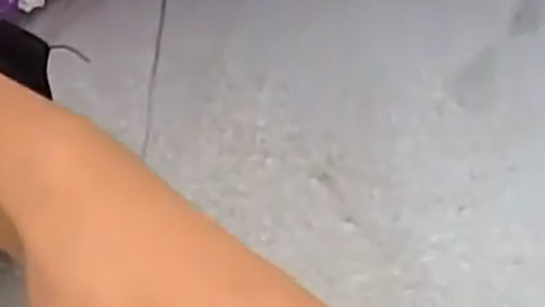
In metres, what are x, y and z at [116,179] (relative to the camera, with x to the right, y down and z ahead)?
(-0.035, 0.006, 0.197)

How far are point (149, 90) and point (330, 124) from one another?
59 millimetres

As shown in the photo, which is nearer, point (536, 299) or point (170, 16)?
point (536, 299)

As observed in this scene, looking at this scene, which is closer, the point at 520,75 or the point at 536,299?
the point at 536,299

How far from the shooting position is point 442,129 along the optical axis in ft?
0.871

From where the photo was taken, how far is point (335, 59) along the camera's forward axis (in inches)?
11.03

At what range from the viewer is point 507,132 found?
26.2cm

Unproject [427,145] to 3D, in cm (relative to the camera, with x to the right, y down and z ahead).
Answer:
(4.5, -0.3, 26.5)

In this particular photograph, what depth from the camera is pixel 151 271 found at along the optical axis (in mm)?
181

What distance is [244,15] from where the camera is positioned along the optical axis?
0.292 metres

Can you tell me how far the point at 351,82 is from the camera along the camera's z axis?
0.903 ft

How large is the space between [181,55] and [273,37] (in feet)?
0.100

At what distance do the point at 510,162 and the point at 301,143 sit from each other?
2.33 inches

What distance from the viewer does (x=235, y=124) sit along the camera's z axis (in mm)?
273

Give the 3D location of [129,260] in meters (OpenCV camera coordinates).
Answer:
(-0.030, 0.022, 0.182)

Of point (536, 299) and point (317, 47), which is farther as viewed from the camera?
point (317, 47)

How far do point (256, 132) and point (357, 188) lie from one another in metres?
0.035

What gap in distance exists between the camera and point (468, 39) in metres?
0.278

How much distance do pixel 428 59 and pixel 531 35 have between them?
32 millimetres

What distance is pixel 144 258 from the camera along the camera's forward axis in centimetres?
18.3

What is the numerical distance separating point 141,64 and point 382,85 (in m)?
0.078
